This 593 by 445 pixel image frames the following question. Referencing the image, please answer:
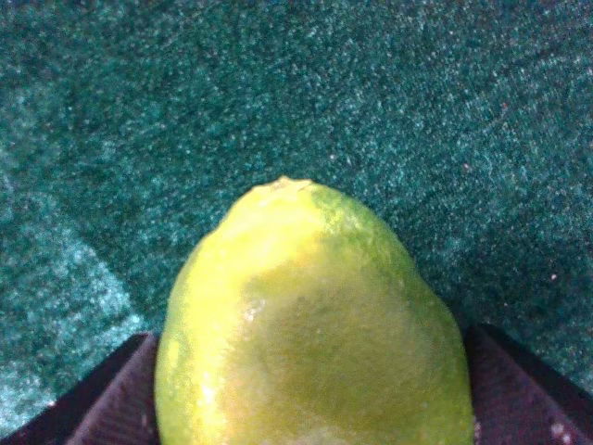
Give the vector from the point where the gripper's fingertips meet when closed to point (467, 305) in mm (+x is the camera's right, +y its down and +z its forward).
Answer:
(39, -10, 22)

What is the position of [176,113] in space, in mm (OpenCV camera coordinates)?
(-28, -25, 127)

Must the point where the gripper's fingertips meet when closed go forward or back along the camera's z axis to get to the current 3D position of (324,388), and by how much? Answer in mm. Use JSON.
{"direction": "back", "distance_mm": 32}

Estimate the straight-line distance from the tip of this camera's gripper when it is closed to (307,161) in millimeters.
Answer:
46

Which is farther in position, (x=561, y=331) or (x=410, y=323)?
(x=561, y=331)

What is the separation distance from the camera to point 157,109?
12.7cm

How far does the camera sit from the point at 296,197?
4.12 inches

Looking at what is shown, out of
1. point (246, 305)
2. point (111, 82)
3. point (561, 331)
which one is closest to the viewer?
point (246, 305)

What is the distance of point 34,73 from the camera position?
0.404ft

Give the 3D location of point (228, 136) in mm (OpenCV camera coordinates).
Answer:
(-17, -21, 130)

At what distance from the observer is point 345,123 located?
130 mm

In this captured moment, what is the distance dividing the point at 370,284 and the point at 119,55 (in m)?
0.075

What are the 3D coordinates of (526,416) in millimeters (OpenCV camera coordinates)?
(38, 33, 97)

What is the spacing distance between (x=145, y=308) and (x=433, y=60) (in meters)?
0.091

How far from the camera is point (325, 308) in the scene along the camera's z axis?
93 millimetres

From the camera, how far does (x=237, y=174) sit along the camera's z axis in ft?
0.435

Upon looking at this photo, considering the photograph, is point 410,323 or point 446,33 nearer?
point 410,323

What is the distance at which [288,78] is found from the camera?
12.7 centimetres

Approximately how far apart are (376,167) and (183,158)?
1.78 inches

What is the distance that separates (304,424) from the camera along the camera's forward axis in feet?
0.296

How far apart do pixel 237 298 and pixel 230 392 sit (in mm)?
15

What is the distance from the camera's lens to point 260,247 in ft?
0.320

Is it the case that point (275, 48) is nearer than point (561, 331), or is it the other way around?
point (275, 48)

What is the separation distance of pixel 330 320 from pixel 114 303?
7.0cm

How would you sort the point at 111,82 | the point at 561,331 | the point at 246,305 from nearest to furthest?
the point at 246,305 → the point at 111,82 → the point at 561,331

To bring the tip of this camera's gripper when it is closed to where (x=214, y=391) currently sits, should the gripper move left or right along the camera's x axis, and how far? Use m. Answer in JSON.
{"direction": "left", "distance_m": 0.018}

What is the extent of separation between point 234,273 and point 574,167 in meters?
0.090
